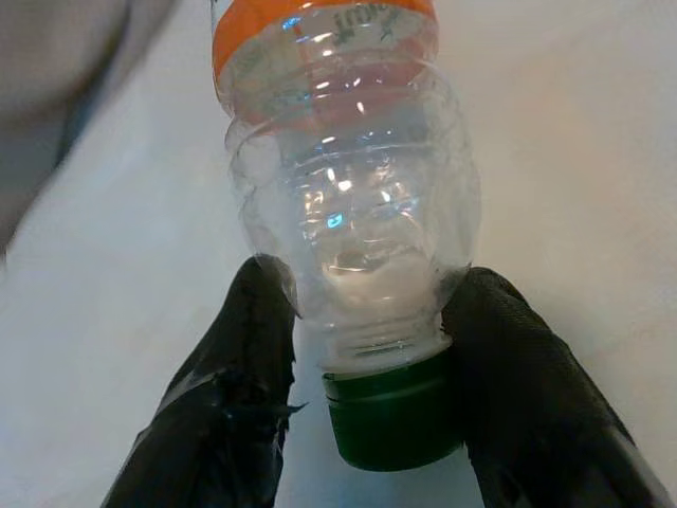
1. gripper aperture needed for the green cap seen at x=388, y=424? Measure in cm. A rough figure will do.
2 cm
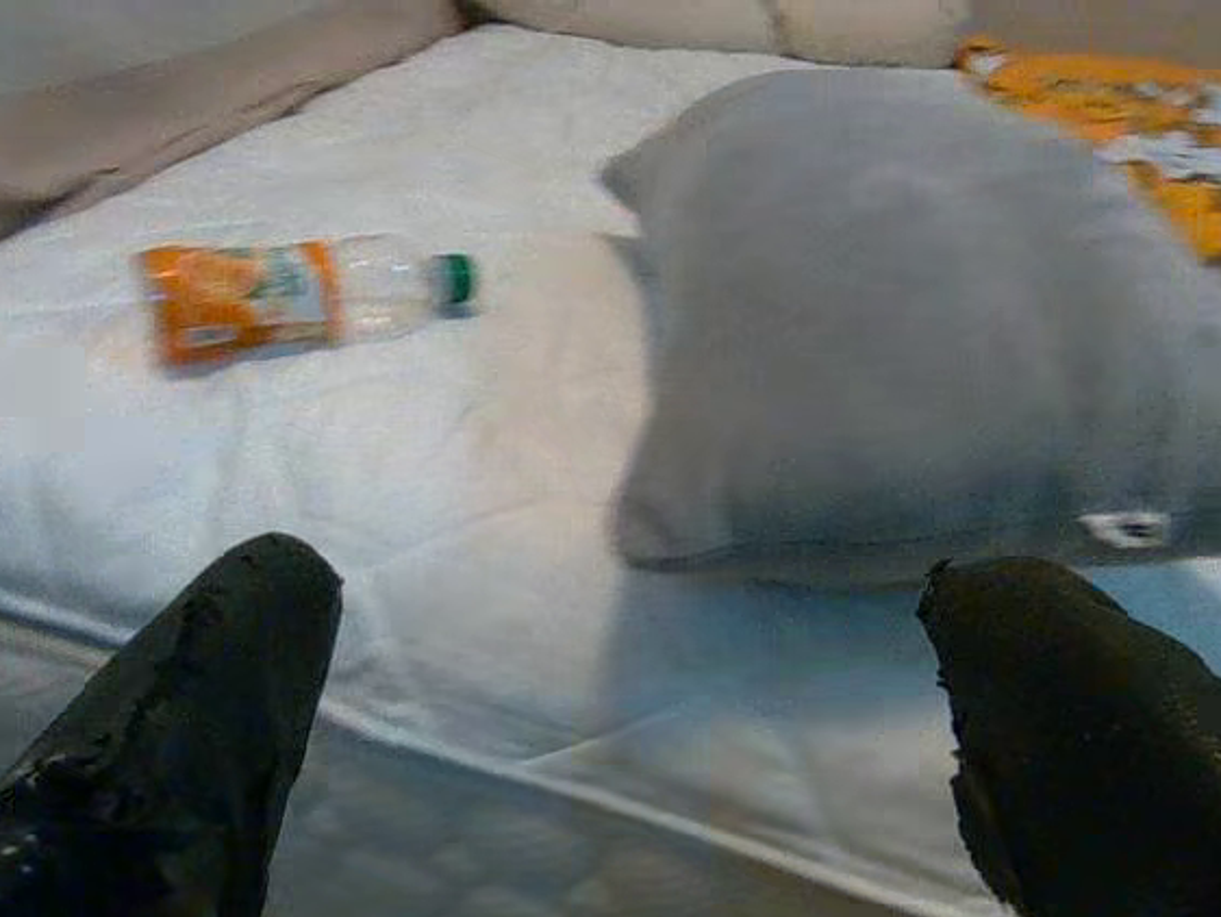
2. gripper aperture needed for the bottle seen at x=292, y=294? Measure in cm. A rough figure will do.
6 cm
